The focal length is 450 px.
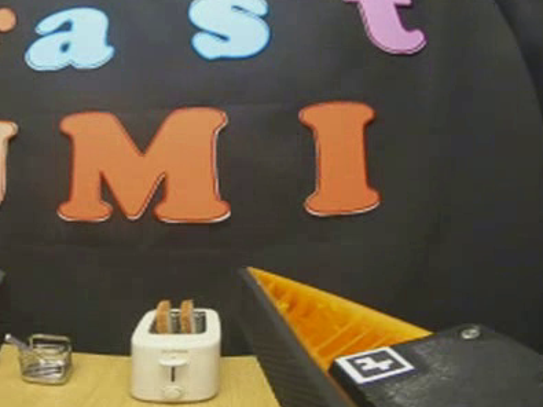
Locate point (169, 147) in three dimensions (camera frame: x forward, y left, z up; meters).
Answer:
(1.017, 0.234, 0.147)

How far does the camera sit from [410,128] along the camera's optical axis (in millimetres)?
1069

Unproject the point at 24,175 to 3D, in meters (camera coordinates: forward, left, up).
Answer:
(1.041, 0.636, 0.069)

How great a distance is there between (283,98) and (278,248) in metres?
0.394

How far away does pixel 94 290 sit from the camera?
101.3 centimetres

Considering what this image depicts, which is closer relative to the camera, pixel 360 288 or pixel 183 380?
pixel 183 380

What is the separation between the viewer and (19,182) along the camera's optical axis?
1.042m

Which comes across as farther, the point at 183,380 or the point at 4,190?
the point at 4,190

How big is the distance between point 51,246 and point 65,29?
2.294ft

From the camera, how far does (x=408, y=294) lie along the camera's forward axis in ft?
3.475

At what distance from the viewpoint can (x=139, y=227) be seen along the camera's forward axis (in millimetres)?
1021

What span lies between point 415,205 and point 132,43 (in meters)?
0.858

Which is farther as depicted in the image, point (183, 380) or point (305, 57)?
point (305, 57)

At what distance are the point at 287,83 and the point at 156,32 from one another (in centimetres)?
37.9

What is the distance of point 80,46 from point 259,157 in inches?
23.76

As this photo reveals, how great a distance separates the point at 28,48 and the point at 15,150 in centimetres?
35.4

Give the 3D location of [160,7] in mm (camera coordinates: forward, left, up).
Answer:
(1068, 274, 597)

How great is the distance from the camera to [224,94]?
1.036 metres

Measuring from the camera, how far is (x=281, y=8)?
1.062 m

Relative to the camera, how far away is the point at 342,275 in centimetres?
103.1

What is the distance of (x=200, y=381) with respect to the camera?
658 mm
